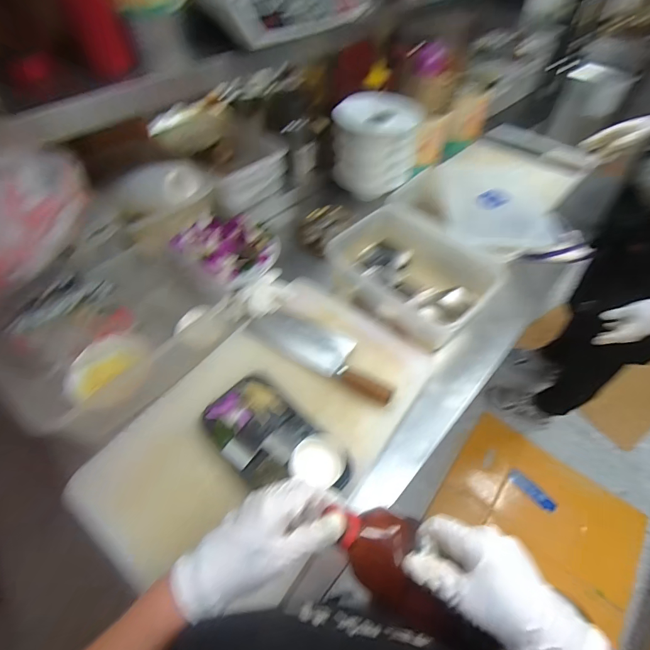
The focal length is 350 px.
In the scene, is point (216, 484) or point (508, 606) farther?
point (216, 484)

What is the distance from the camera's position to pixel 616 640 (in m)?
1.03

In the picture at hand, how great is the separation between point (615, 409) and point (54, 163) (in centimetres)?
200.9

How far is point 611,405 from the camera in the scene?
4.973ft

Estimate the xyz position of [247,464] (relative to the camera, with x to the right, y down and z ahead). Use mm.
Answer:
(-115, 206, 521)

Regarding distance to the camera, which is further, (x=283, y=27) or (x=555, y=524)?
(x=555, y=524)

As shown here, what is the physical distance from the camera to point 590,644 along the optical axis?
0.26 m

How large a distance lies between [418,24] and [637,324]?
1.02 m

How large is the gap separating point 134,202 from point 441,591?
72.5 centimetres

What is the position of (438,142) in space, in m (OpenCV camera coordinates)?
(0.318, -0.512, 0.988)

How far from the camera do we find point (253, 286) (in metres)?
0.71

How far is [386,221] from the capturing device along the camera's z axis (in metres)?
0.82

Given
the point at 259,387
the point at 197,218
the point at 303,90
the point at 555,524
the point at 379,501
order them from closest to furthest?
the point at 379,501, the point at 259,387, the point at 197,218, the point at 303,90, the point at 555,524

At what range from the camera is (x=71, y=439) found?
0.50 metres

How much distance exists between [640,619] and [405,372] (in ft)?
3.96

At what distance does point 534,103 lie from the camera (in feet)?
4.12

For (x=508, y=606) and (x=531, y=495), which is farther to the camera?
(x=531, y=495)

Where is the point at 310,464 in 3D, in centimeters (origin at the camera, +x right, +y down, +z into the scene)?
(-2.0, 19.8, 50.1)

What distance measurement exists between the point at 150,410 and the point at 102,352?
13.9 cm

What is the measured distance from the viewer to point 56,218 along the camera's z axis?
49.2cm

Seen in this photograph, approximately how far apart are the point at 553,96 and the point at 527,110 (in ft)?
0.41

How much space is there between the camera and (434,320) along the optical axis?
0.69 meters

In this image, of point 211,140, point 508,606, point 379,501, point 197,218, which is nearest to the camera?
point 508,606
